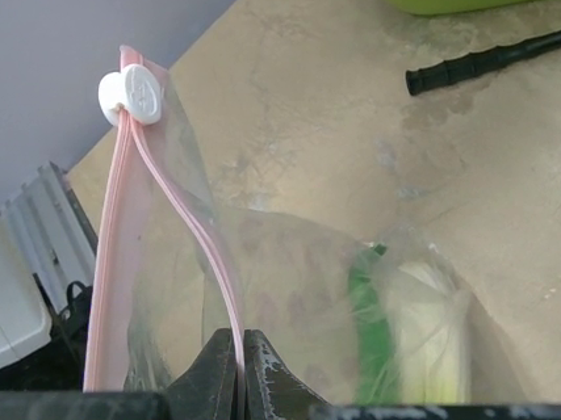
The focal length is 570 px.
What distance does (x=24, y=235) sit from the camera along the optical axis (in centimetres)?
64.7

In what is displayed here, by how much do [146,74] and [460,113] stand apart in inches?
14.12

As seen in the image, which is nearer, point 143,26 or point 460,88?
point 460,88

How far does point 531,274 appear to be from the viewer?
38.9 cm

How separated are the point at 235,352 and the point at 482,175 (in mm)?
352

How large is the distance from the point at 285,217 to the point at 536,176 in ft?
0.636

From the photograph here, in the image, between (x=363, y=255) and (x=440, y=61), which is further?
(x=440, y=61)

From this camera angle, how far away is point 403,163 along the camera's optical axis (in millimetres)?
464

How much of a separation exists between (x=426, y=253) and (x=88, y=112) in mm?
434

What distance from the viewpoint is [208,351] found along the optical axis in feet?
0.387

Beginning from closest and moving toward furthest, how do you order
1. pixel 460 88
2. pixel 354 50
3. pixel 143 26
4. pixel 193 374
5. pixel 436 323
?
pixel 193 374 → pixel 436 323 → pixel 460 88 → pixel 354 50 → pixel 143 26

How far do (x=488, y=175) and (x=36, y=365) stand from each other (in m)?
0.350

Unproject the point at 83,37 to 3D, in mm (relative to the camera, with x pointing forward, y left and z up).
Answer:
(598, 213, 186)

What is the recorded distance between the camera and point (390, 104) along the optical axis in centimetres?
49.0

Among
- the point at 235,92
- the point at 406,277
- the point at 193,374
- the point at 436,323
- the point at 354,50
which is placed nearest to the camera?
the point at 193,374

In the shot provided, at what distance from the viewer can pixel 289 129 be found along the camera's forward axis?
0.530 meters

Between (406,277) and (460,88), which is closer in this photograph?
(406,277)

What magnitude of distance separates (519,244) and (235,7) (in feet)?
1.329

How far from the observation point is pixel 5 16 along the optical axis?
544 millimetres

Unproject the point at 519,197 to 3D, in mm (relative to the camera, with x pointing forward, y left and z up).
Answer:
(412, -168, 9)

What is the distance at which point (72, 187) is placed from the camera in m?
0.649

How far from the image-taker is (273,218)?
48.2 cm

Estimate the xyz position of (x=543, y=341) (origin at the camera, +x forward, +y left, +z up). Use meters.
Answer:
(0.371, -0.166, -0.083)
